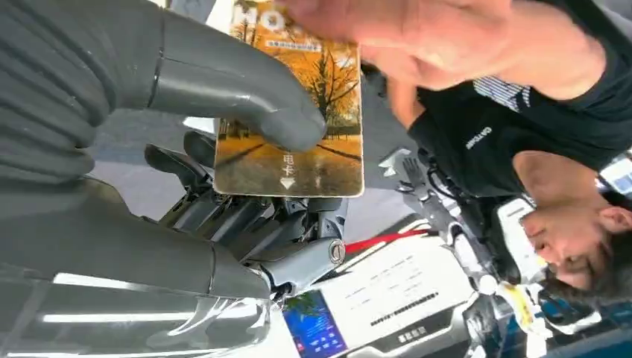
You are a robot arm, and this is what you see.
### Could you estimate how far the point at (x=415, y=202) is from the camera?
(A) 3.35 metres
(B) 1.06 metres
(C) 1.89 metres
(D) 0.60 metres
C

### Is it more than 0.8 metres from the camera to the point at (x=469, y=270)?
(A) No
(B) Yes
B

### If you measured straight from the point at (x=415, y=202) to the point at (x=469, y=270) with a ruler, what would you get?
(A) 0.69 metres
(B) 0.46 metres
B

